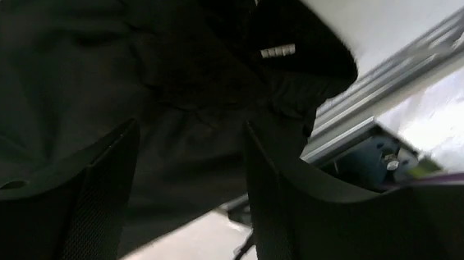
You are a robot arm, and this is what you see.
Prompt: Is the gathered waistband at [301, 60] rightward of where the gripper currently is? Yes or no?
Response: yes

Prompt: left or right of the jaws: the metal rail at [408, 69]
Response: From what I can see, right.

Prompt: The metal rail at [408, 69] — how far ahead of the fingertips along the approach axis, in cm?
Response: About 8.5 cm.

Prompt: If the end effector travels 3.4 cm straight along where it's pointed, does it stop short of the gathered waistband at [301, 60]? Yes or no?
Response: yes

